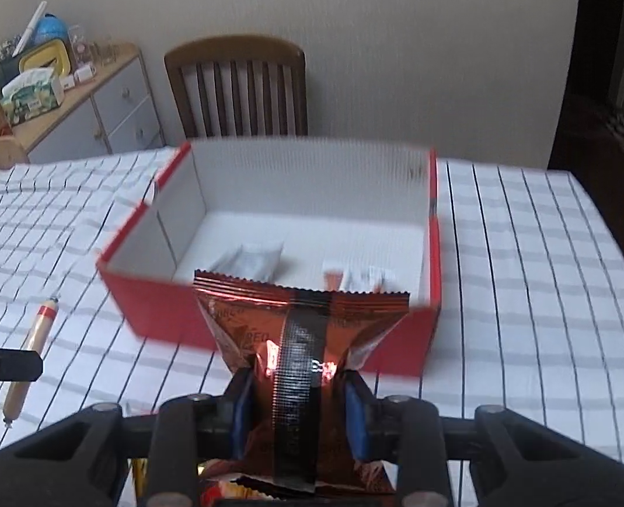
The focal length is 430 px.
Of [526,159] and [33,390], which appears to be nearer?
[33,390]

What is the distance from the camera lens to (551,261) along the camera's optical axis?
0.456 metres

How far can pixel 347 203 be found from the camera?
1.658 ft

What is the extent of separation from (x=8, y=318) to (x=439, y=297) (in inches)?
19.54

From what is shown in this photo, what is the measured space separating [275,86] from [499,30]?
2.190 ft

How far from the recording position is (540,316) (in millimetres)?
401

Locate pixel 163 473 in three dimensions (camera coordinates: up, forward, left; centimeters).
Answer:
(-3.6, 6.2, 2.4)

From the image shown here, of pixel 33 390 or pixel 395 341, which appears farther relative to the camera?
pixel 33 390

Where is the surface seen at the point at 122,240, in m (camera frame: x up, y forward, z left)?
(0.013, 0.375, 0.174)

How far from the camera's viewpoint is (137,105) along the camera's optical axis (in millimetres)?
1199

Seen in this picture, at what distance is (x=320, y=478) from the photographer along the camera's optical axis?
0.387ft

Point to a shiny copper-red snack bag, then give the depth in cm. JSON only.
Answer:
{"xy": [303, 330], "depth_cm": 13.4}

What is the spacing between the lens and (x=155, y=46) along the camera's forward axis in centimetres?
116.6

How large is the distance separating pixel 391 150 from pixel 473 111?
36.50 inches

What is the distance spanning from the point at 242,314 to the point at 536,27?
126.8 cm

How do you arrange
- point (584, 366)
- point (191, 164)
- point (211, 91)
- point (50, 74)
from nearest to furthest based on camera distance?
1. point (584, 366)
2. point (191, 164)
3. point (50, 74)
4. point (211, 91)

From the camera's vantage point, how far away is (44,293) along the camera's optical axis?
472 mm

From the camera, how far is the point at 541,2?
3.071 ft
